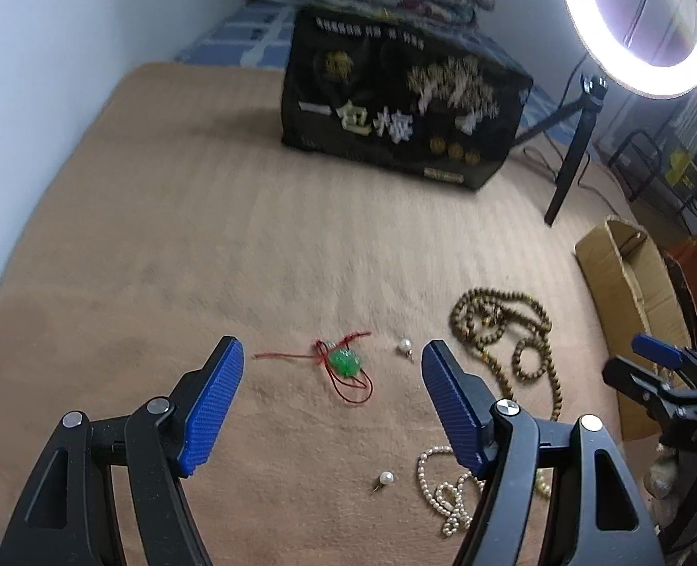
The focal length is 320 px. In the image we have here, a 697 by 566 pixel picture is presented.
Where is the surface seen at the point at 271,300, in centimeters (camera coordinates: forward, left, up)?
(21.9, 5.4, -1.3)

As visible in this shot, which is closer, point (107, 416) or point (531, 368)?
point (107, 416)

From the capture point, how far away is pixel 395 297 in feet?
0.795

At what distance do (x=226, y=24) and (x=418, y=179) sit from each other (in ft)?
2.165

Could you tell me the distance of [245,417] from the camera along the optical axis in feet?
0.581

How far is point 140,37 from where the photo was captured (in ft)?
0.939

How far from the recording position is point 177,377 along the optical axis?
176 mm

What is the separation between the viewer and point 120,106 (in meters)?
0.277

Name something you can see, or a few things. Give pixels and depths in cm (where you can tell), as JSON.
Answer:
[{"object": "green pendant", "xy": [344, 363], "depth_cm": 20.7}, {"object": "pearl strand", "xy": [450, 495]}]

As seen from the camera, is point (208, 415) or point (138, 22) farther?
point (138, 22)

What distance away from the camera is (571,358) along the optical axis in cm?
25.0

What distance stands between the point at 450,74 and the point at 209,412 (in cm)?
30.2

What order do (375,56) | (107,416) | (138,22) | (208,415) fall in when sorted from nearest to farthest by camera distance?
(208,415) < (107,416) < (375,56) < (138,22)

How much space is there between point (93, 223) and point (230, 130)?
174mm

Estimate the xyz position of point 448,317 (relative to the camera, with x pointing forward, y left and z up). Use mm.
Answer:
(245, -80, -28)

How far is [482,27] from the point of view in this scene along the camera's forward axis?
1.047 metres

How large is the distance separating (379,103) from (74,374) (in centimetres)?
34.0

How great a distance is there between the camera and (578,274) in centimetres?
31.2
